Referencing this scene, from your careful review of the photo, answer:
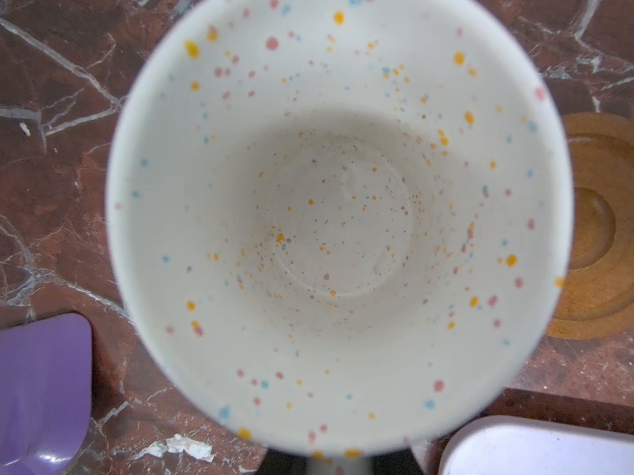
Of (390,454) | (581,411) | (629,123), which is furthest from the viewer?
(581,411)

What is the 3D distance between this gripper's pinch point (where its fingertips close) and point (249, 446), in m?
0.122

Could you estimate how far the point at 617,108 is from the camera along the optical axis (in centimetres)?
12.9

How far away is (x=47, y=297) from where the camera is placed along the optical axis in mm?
192

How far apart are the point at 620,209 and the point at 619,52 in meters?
0.078

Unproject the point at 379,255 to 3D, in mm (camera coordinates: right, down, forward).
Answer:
(33, 9, 136)

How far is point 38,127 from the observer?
185 mm

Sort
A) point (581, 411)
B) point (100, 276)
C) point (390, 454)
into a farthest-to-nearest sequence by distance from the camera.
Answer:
1. point (100, 276)
2. point (581, 411)
3. point (390, 454)

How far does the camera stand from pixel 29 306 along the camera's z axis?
7.67 inches

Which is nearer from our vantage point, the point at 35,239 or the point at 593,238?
the point at 593,238

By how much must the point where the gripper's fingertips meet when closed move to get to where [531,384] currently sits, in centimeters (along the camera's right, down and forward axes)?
(11.8, 3.0, 5.1)

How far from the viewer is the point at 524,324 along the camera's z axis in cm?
4.9

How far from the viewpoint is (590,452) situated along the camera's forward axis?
0.455 feet

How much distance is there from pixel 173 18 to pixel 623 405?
13.21 inches

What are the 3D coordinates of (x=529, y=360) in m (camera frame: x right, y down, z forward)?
(0.124, 0.067, 0.144)

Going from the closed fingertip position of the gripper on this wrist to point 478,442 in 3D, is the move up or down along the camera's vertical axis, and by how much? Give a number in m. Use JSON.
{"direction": "down", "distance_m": 0.062}

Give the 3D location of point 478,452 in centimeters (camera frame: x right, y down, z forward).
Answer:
(9.5, 11.8, 14.9)

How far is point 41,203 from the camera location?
188 mm

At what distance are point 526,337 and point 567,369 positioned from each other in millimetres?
148

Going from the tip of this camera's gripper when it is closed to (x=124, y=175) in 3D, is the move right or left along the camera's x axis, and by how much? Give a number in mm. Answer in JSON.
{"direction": "left", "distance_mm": 46}

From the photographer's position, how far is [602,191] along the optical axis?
0.126 meters

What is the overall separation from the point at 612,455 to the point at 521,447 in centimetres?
5.0

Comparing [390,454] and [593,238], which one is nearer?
[390,454]

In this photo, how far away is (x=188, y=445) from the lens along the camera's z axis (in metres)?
0.183

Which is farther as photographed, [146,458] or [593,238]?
[146,458]

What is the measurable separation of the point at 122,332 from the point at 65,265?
5.5 cm

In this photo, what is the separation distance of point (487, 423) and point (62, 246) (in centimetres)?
27.7
